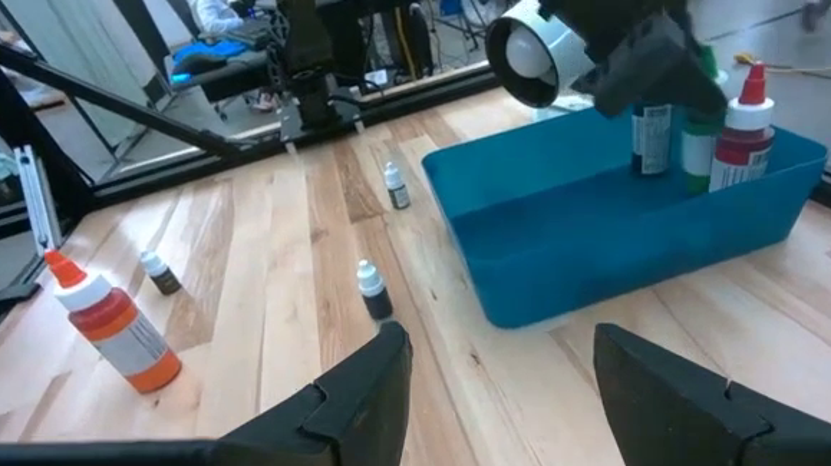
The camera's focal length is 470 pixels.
### Is the pixel column number of the blue plastic tray at (541, 165) higher than that of the image's centre column?
yes

### Is 'go right' good advice for getting the gripper to the bottle at (108, 320), judging by the camera view?
no

